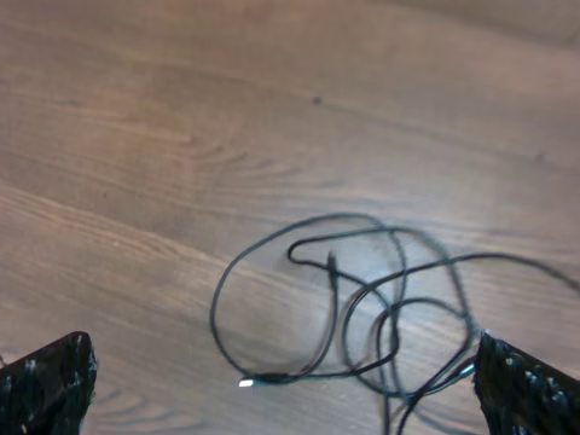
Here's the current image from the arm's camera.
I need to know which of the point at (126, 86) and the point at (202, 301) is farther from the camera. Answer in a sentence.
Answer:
For the point at (126, 86) versus the point at (202, 301), the deeper object is the point at (126, 86).
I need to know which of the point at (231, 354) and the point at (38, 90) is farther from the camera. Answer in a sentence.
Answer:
For the point at (231, 354) versus the point at (38, 90), the deeper object is the point at (38, 90).
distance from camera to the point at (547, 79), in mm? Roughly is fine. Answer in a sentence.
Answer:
Seen from the camera, the point at (547, 79) lies at a depth of 468 millimeters.
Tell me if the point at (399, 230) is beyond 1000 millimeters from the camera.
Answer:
no
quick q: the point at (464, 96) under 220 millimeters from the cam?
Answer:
no
